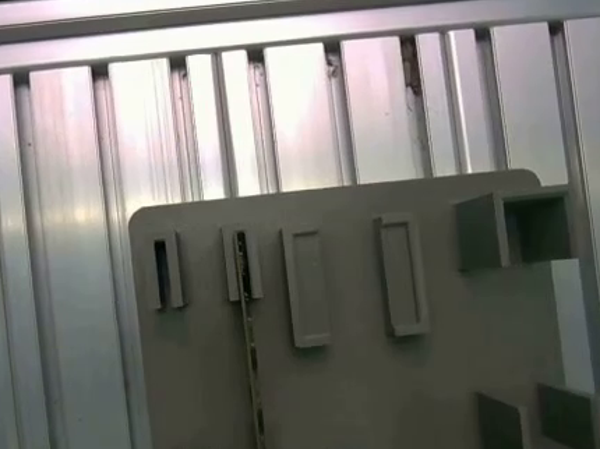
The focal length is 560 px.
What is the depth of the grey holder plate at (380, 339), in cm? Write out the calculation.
Physical span ≈ 20.4 cm
Edges: (150, 408), (560, 361)
Span in the image = √((560 - 150)² + (408 - 361)²) = 413 px
Depth = focal length × physical span / span in the image = 560 × 20.4 / 413 = 27.7 cm
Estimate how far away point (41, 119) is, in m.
0.278
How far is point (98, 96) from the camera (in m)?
0.284
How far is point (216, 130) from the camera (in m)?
0.280
